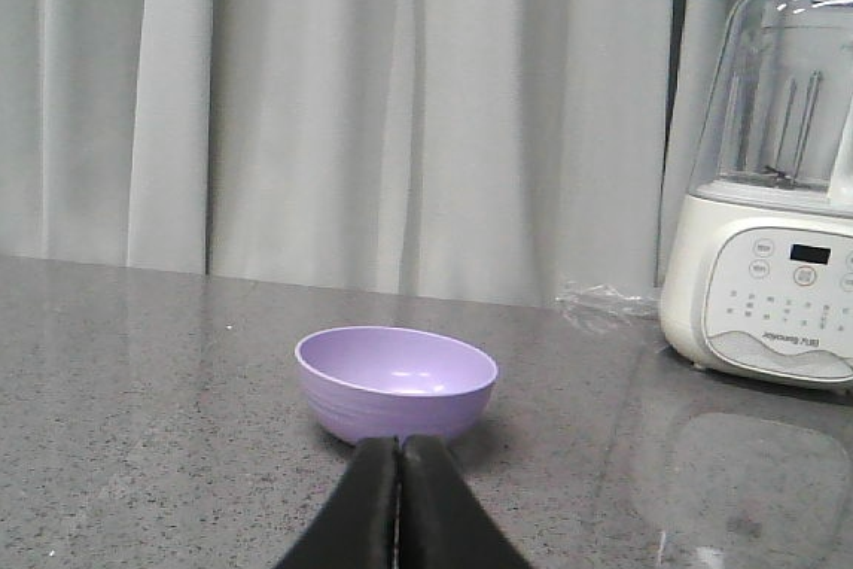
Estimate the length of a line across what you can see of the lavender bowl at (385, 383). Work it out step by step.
Physical span ~ 12.5 cm
Edge pixels: (302, 387), (494, 378)
Apparent span = sqrt((494 - 302)**2 + (387 - 378)**2) = 192 px
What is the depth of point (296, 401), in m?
0.547
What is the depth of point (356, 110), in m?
0.875
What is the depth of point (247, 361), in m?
0.623
